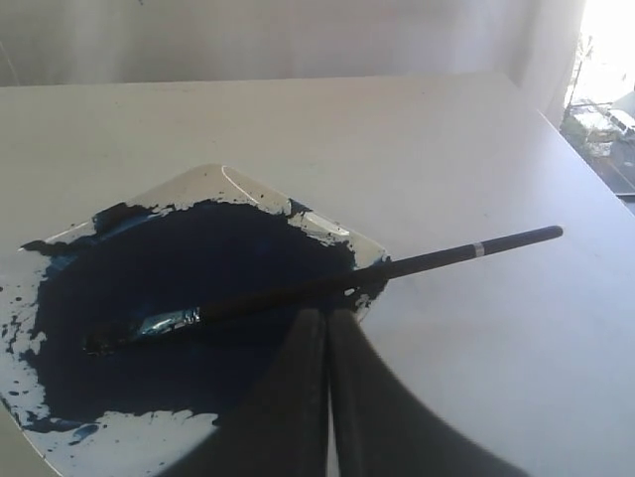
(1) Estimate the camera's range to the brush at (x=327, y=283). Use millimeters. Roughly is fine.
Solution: 334
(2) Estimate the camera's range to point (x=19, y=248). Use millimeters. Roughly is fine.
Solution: 374
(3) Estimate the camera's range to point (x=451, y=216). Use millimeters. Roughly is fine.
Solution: 423
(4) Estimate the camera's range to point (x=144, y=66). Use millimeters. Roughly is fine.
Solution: 781
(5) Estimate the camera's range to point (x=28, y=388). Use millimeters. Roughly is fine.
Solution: 290
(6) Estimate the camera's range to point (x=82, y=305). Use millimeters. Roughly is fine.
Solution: 344
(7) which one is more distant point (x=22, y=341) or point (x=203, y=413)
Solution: point (x=22, y=341)
